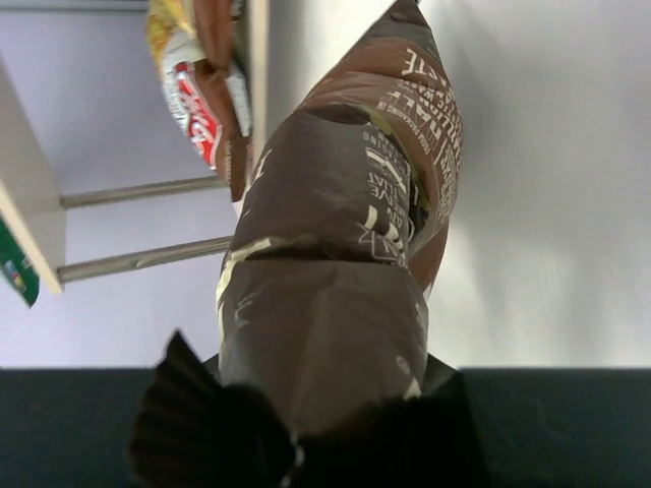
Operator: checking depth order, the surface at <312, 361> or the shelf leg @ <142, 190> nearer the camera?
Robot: the surface at <312, 361>
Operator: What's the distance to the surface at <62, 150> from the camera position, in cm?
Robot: ~69.2cm
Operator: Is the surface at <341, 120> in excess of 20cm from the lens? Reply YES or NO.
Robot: NO
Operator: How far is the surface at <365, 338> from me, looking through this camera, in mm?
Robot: ~71mm
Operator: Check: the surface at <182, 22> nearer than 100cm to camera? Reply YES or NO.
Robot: YES
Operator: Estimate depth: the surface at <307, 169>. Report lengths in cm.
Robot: ~10.4cm
